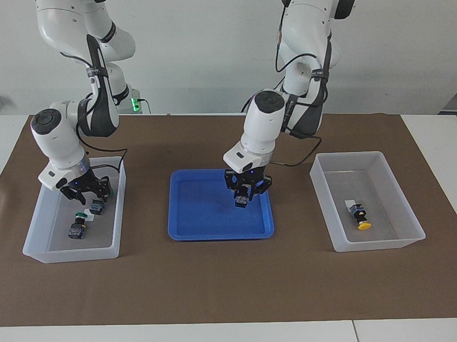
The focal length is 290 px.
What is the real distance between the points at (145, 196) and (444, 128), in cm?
127.0
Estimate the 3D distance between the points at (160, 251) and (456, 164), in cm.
116.0
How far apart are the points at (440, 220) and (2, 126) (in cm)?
166.4
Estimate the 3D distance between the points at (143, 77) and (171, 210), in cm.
116.8
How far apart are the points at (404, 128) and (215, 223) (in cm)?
91.6
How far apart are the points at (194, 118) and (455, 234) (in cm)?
100.5
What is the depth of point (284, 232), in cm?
93.6
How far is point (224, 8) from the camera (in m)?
1.501
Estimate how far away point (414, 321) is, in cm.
79.8
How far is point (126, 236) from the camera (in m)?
0.917
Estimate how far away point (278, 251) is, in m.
0.900
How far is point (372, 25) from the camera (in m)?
1.614
